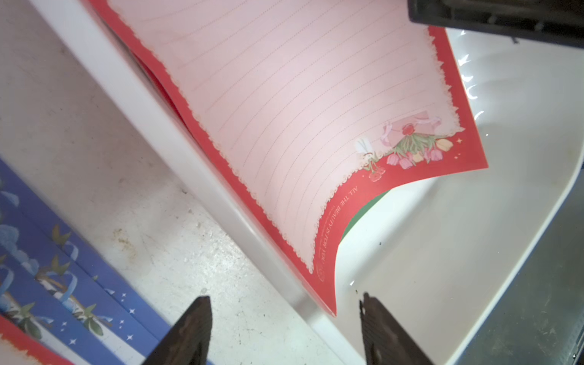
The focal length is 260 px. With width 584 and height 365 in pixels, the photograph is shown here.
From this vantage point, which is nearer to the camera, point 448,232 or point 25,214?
point 25,214

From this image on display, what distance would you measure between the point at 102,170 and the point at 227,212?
0.084 meters

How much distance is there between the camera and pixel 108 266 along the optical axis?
5.11 inches

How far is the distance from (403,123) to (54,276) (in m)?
0.209

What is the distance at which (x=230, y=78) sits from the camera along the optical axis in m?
0.126

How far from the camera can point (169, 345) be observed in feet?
0.232

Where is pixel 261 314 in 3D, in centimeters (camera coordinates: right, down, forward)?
(-2.1, 8.5, 18.1)

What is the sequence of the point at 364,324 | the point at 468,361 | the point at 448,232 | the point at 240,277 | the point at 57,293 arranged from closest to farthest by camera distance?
the point at 364,324
the point at 57,293
the point at 240,277
the point at 448,232
the point at 468,361

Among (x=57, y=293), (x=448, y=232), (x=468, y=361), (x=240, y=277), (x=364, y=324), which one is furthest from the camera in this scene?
(x=468, y=361)

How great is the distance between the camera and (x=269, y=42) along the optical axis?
13.1cm

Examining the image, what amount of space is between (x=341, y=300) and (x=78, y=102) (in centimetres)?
20.5

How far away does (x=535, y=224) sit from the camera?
18.8cm

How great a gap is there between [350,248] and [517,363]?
0.407 metres

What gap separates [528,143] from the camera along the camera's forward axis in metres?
0.213

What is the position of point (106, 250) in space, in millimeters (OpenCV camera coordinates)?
(-95, 32, 129)

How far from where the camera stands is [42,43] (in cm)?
10.1

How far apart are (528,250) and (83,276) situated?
0.276 meters

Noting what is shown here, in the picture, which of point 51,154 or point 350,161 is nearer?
point 51,154

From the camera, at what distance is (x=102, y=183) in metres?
0.122

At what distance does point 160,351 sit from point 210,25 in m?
0.121

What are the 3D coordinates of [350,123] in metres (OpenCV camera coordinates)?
(0.038, -0.036, 0.164)

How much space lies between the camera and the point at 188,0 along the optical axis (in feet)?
0.359

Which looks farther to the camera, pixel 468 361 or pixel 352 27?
pixel 468 361
